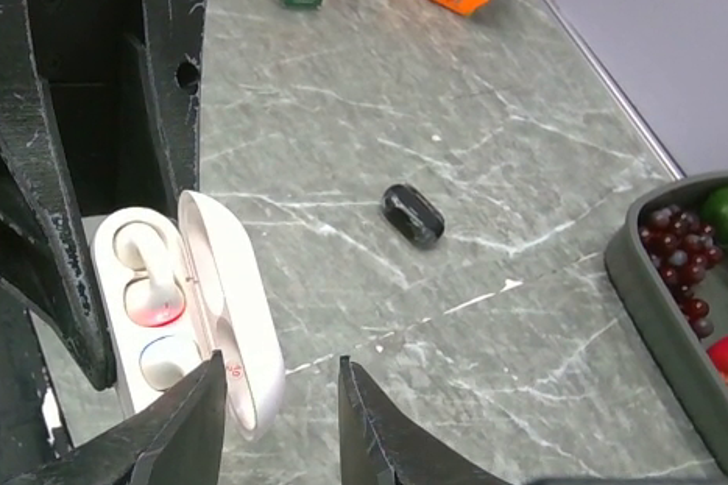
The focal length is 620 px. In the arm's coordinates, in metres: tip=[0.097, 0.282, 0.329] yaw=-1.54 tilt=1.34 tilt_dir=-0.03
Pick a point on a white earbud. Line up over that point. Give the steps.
White earbud: pixel (155, 298)
Where the gripper would land: (276, 377)
Error right in the image ≈ -0.031 m
Error up in the image ≈ 0.020 m
Image right, in the arm's axes = (cos(yaw), sin(yaw)) = (cos(-1.54), sin(-1.54)) = (0.031, -1.000)
Image up, in the arm's axes = (-sin(yaw), cos(yaw)) = (1.000, 0.031)
Move = error right × image right + error up × image up = -0.031 × (0.031, -1.000) + 0.020 × (1.000, 0.031) = (0.019, 0.032) m
Goal = tip + move = (0.097, 0.282) + (0.019, 0.032) = (0.116, 0.314) m
Distance to move = √(0.019² + 0.032²) = 0.037 m
Lined up before the move (within 0.02 m)? 0.037 ≥ 0.02, so no
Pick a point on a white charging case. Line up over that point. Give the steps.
White charging case: pixel (228, 314)
Where the gripper would land: (276, 377)
Error right in the image ≈ -0.013 m
Error up in the image ≈ 0.013 m
Image right, in the arm's axes = (cos(yaw), sin(yaw)) = (cos(-1.54), sin(-1.54)) = (0.031, -1.000)
Image up, in the arm's axes = (-sin(yaw), cos(yaw)) = (1.000, 0.031)
Move = error right × image right + error up × image up = -0.013 × (0.031, -1.000) + 0.013 × (1.000, 0.031) = (0.013, 0.013) m
Goal = tip + move = (0.097, 0.282) + (0.013, 0.013) = (0.110, 0.295) m
Distance to move = √(0.013² + 0.013²) = 0.018 m
Lined up before the move (within 0.02 m)? 0.018 < 0.02, so yes
